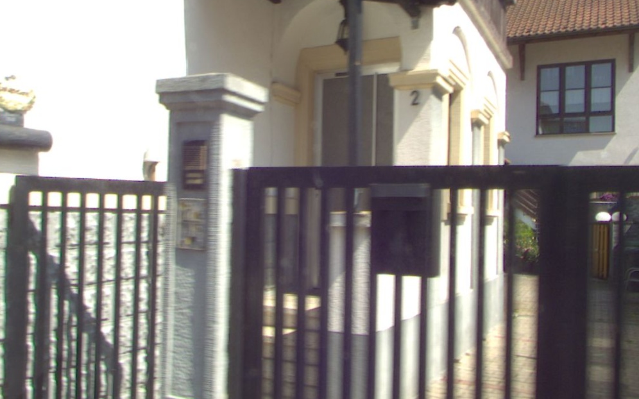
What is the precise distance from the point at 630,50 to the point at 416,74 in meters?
17.1

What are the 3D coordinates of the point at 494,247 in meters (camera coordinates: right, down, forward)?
(0.60, 0.16, 2.24)

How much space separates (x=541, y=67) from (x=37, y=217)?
792 inches

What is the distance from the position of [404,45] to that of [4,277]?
3.81 meters

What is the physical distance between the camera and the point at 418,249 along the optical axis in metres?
2.31

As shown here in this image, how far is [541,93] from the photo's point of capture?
2103 centimetres

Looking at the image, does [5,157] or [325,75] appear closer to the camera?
[5,157]

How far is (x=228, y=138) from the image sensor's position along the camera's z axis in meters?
2.53

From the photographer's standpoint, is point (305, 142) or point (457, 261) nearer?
point (457, 261)

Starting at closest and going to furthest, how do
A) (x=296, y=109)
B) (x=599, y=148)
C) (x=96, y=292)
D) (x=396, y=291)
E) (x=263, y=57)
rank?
(x=96, y=292)
(x=396, y=291)
(x=263, y=57)
(x=296, y=109)
(x=599, y=148)

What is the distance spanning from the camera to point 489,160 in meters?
8.87

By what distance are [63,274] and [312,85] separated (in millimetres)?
3726

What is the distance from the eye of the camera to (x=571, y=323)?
10.0 meters

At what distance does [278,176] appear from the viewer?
253 cm

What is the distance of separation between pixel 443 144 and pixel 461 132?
4.30 feet

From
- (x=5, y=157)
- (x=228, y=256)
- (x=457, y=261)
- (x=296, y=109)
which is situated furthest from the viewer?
(x=296, y=109)

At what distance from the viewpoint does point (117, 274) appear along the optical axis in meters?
3.37

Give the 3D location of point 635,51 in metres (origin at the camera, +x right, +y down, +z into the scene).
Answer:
(9.34, -4.24, 19.73)

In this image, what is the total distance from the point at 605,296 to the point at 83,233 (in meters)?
12.5

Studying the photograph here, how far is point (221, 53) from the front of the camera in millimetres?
5113

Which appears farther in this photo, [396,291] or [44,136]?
[396,291]

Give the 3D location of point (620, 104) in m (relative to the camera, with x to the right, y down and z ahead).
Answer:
(9.06, -2.78, 20.03)

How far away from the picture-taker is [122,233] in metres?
4.06
